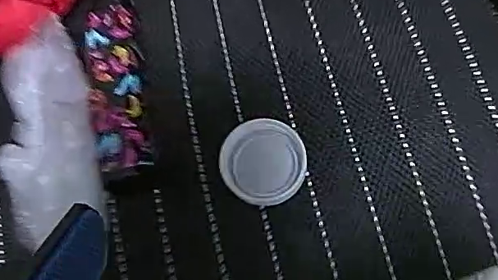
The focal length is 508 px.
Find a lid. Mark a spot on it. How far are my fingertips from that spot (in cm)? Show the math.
Where the fingertips would meet: pixel (314, 206), depth ≈ 12.9 cm
Lid: pixel (263, 161), depth ≈ 18.7 cm
Ahead = object depth - fingertip depth = 18.7 - 12.9 = 5.8 cm
Right of the fingertips ≈ -1.8 cm
Down from the fingertips ≈ -0.1 cm
Straight-line distance = √(ahead² + right² + down²) = √(5.8² + (-1.8)² + (-0.1)²) = 6.1 cm
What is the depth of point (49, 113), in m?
0.163
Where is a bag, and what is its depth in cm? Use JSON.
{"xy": [50, 108], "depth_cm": 16.5}
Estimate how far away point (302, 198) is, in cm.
18.7
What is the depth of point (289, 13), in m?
0.224
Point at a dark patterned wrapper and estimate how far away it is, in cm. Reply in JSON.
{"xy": [120, 84], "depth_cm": 18.6}
